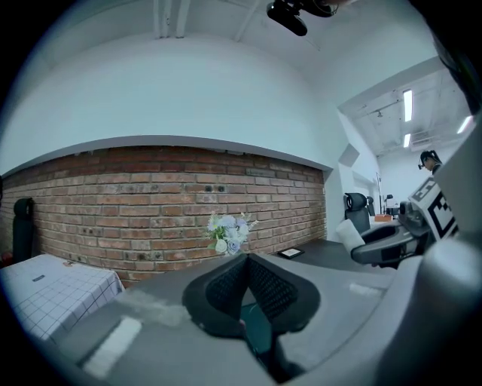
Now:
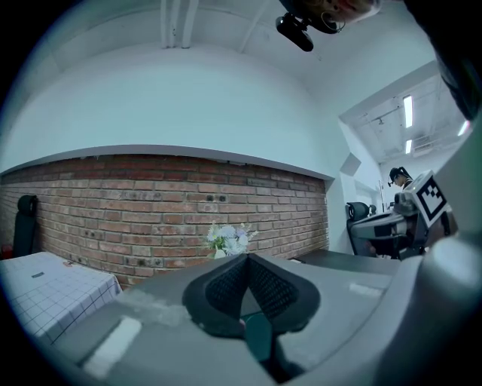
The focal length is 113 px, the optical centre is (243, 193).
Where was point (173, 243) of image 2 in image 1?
[173, 236]
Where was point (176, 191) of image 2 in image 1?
[174, 183]
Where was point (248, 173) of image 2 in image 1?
[247, 163]
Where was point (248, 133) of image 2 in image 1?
[246, 122]
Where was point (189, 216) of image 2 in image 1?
[188, 207]
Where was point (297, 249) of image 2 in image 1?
[296, 239]
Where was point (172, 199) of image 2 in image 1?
[170, 190]
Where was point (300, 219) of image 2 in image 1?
[299, 208]
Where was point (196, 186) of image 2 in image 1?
[194, 177]
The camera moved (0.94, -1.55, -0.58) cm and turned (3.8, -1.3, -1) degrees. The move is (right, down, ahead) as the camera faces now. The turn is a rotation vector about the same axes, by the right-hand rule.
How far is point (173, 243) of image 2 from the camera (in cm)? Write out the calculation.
Same point in image 1: (173, 236)
Lens distortion: too large to triangulate
Depth ~ 50.3 cm
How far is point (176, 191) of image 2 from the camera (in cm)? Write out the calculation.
Same point in image 1: (174, 183)
Lens distortion: too large to triangulate
Depth ~ 55.3 cm
